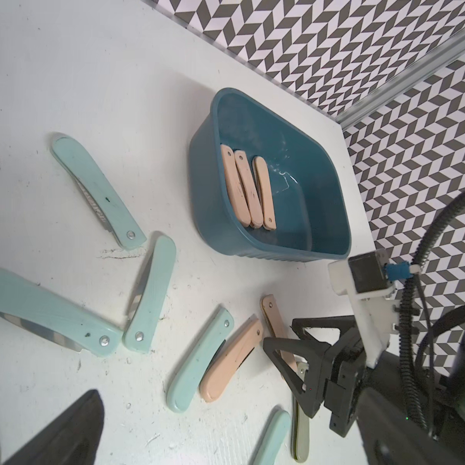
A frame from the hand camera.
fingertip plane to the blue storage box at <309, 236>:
328 mm.
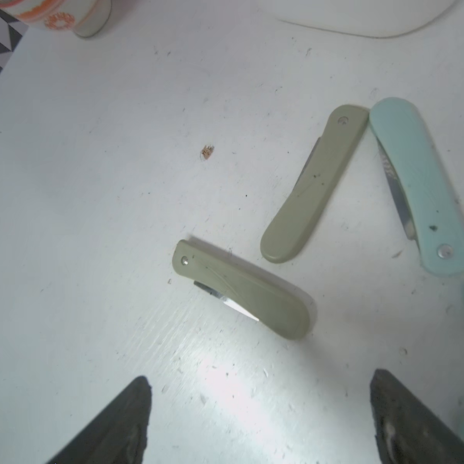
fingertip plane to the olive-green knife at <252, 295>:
64 mm.
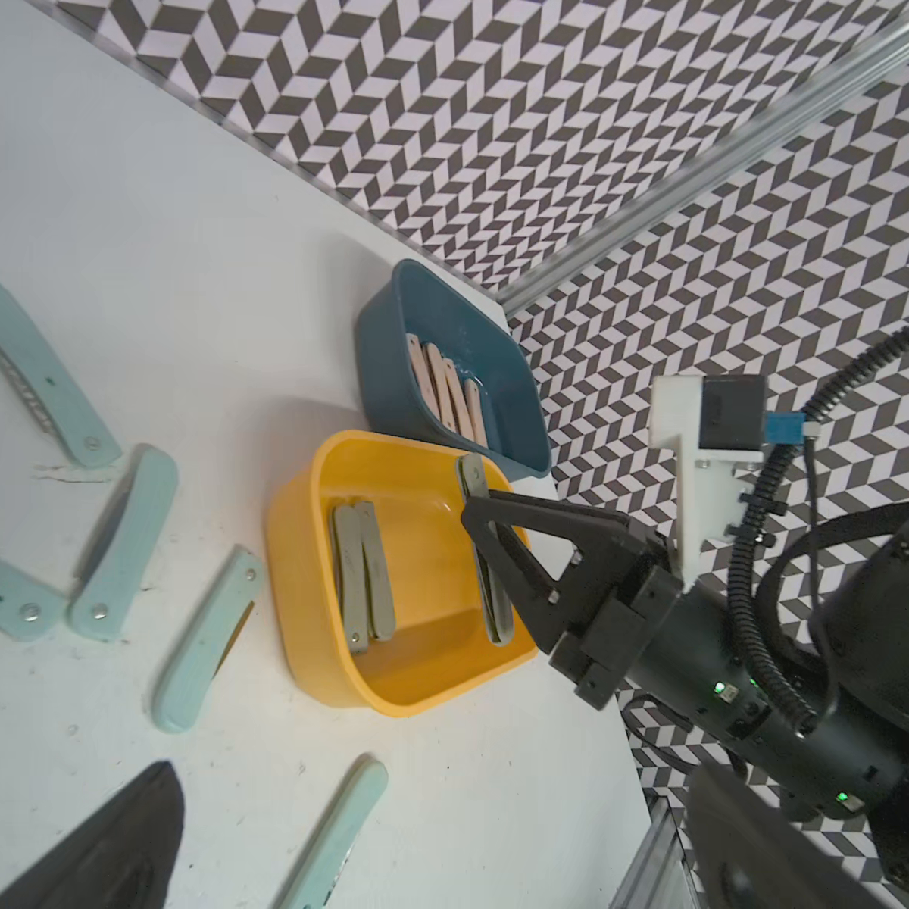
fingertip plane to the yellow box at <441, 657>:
244 mm.
